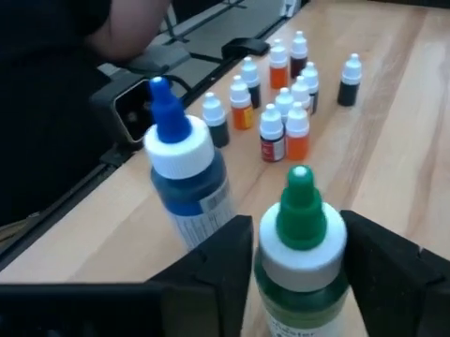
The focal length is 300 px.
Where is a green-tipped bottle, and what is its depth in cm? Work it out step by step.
Location: (298, 266)
Edges: (258, 251), (343, 251)
Apparent span = 343 - 258 = 85 px
True span ≈ 2.5 cm
Depth = focal length × true span / apparent span = 300 × 2.5 / 85 = 8.8 cm
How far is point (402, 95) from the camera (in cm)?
30.5
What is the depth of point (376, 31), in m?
0.41
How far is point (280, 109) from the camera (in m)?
0.24
